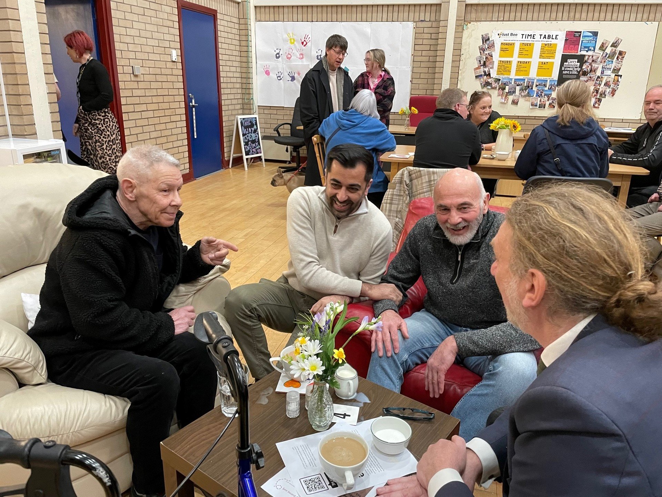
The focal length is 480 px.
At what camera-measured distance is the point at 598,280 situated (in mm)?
828

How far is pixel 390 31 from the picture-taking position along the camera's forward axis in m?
6.95

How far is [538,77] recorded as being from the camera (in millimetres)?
6637

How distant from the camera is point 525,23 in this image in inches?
255

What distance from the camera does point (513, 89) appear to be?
266 inches

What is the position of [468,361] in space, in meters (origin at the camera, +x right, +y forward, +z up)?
(0.53, 1.85, -0.44)

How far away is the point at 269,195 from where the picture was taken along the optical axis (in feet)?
19.3

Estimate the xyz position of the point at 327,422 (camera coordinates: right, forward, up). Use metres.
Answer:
(-0.01, 1.36, -0.50)

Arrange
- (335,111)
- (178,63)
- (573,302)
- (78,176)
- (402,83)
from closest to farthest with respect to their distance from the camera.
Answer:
(573,302)
(78,176)
(335,111)
(178,63)
(402,83)

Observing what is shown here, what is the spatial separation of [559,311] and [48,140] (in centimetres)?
396

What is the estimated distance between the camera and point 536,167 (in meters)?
3.46

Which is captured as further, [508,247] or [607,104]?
[607,104]

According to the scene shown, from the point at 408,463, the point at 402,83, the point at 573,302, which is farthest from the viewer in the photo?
the point at 402,83

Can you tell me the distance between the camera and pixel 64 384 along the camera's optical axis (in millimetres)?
1603

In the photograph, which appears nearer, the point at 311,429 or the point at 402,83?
the point at 311,429

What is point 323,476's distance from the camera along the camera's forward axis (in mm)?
1195

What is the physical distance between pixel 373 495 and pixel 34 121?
12.6 ft

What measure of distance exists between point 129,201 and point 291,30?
636 centimetres

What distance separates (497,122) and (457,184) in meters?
2.46

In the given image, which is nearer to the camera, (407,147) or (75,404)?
(75,404)

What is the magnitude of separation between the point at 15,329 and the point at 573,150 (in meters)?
3.27

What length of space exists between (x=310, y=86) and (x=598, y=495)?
4283 mm

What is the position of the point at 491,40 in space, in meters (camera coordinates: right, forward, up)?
(2.21, 6.64, 2.87)
